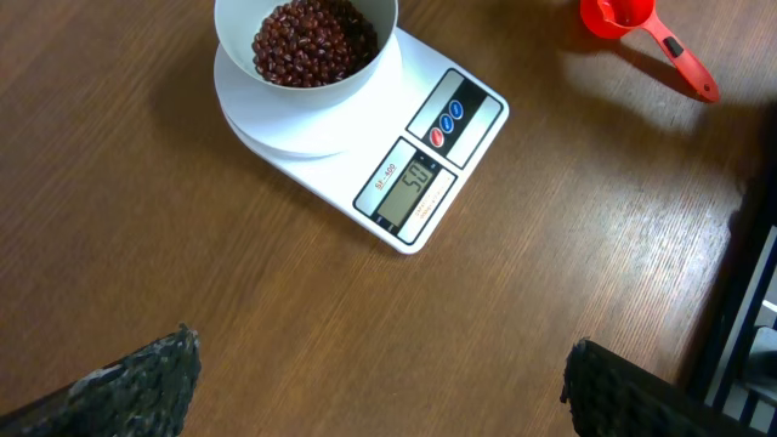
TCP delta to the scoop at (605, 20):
Right: 0.18 m, then up: 0.08 m, then forward: 0.30 m
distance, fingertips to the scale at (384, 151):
0.23 m
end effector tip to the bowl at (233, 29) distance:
0.26 m
